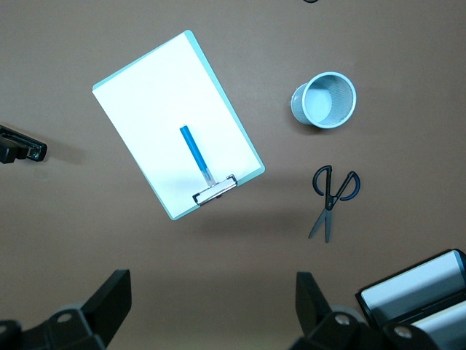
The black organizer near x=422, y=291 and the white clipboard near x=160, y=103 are 67.0 centimetres apart.
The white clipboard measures 22.2 centimetres across.
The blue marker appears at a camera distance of 55.5 centimetres.
